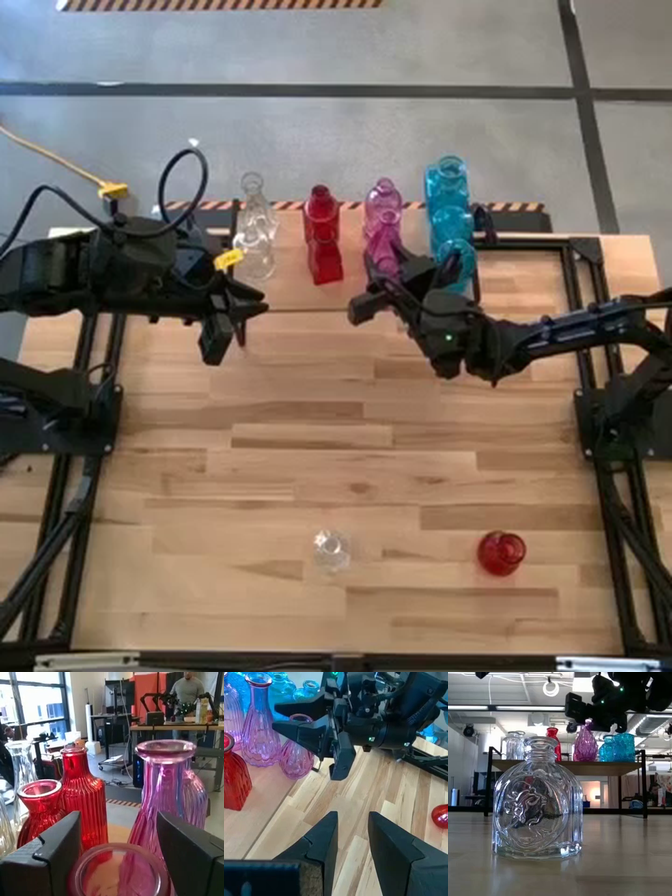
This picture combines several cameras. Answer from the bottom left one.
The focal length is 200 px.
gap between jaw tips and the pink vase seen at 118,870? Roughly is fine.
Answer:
3 centimetres.
